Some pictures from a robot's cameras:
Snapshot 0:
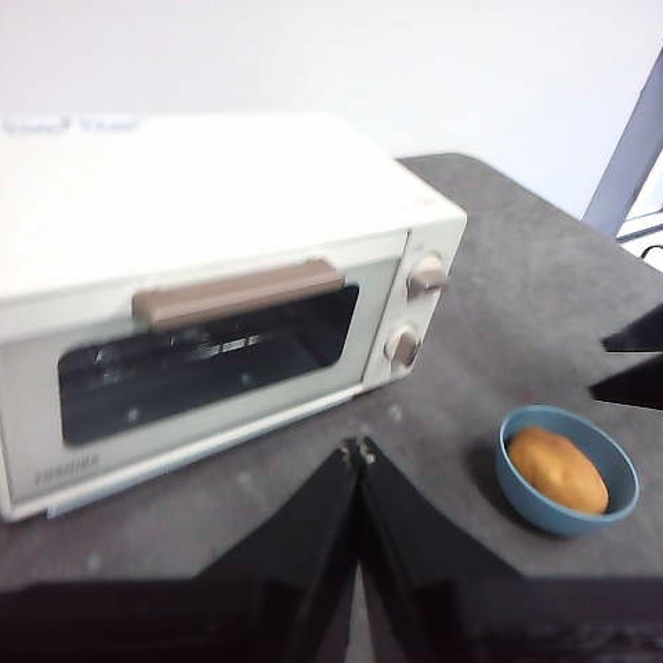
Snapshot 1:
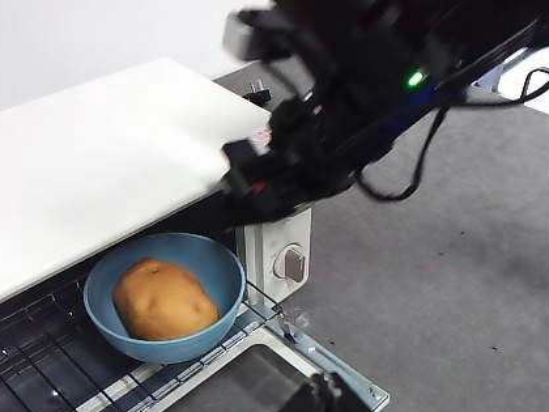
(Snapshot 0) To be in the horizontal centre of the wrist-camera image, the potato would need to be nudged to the left.
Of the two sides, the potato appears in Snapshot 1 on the left.
